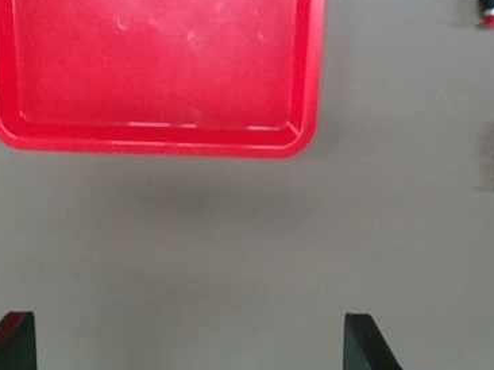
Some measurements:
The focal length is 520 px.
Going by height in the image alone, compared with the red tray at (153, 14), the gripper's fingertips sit lower.
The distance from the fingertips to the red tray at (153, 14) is 16 in.
